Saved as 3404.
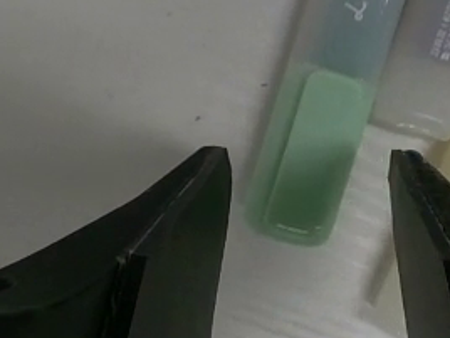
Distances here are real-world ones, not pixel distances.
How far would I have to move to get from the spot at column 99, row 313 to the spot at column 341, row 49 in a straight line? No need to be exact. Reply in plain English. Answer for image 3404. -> That's roughly 11 centimeters.
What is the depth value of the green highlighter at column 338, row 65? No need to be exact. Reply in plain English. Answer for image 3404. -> The green highlighter at column 338, row 65 sits about 16 centimeters away.
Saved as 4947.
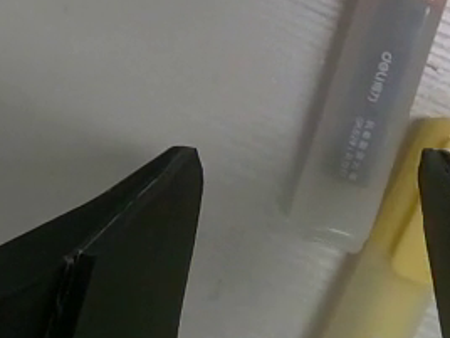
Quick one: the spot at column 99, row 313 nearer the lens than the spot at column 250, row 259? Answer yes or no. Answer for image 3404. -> yes
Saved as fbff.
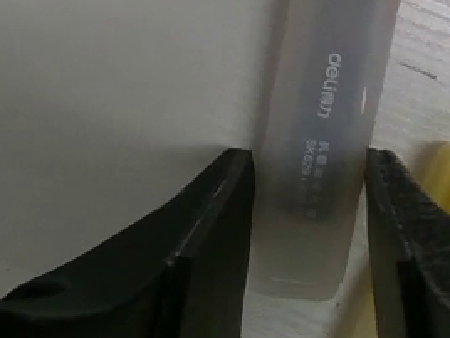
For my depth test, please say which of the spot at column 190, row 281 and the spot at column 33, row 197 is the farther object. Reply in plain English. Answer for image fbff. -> The spot at column 33, row 197.
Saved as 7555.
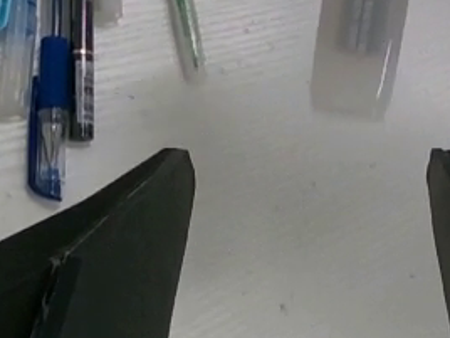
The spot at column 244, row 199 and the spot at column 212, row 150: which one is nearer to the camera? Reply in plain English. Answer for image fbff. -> The spot at column 244, row 199 is closer to the camera.
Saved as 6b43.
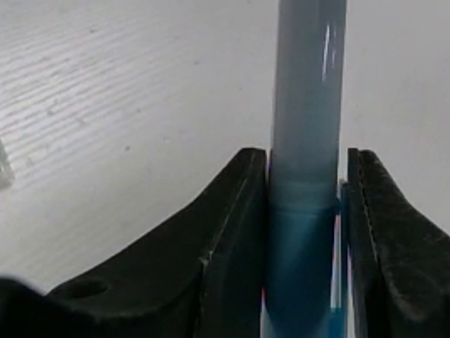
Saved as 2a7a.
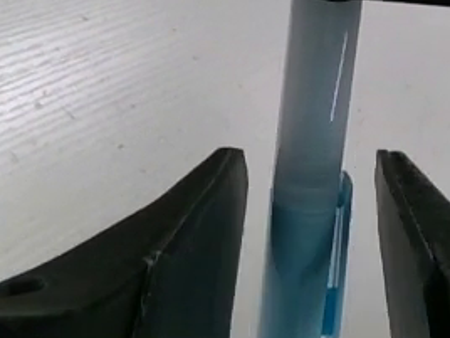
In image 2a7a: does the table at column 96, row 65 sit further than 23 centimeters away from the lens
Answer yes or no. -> yes
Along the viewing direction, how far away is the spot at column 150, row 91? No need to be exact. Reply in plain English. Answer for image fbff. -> Looks like 15 centimeters.
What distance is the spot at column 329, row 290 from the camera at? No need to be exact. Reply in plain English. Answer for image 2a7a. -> I'd say 15 centimeters.
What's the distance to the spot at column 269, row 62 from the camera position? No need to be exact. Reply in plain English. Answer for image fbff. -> 15 centimeters or so.
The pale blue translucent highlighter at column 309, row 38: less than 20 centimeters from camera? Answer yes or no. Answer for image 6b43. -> yes
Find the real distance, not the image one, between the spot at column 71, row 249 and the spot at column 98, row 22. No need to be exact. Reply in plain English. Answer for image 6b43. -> Best guess: 12 centimeters.
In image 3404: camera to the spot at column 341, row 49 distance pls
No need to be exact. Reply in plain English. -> Maybe 16 centimeters.
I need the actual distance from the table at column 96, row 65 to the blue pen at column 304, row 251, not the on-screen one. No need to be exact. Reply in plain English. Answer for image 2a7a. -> I'd say 20 centimeters.
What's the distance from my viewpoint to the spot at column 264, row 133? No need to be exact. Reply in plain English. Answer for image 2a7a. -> Maybe 35 centimeters.
